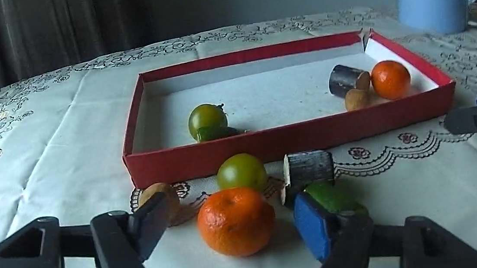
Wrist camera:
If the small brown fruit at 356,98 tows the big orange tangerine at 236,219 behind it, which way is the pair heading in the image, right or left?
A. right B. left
A
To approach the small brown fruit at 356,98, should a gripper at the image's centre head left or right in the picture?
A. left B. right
B
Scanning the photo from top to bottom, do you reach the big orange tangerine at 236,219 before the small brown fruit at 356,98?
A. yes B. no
B
